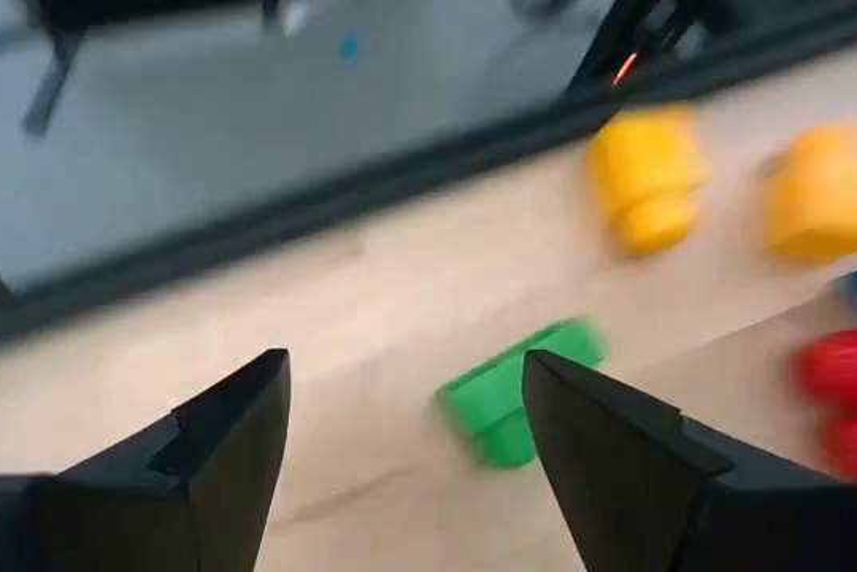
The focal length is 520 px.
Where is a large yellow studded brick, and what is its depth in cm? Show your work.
Pixel: (818, 181)
Edges: (814, 129), (814, 261)
Size in pixels = 261 - 129 = 132 px
Physical size ≈ 6.0 cm
Depth = focal length * physical size / size in pixels = 520 * 6.0 / 132 = 23.6 cm
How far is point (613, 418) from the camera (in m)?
0.073
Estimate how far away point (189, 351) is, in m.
0.235
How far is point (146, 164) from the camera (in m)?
1.173
